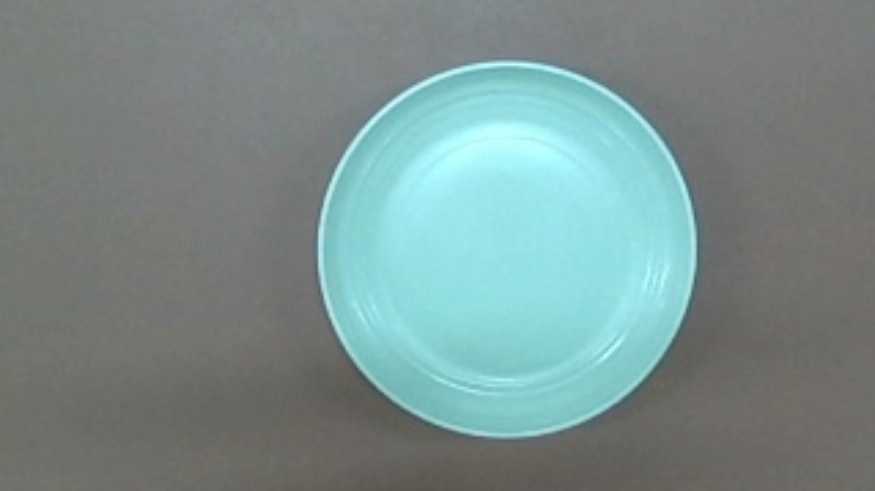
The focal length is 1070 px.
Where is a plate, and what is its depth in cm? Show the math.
Position in the image: (508, 220)
Edge pixels: (319, 249), (695, 249)
Size in pixels = 695 - 319 = 376 px
True size: about 19.6 cm
Distance from the camera = focal length * true size / size in pixels = 1070 * 19.6 / 376 = 55.8 cm
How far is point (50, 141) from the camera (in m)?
0.560
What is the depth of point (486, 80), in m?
0.549
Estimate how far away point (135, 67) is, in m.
0.557
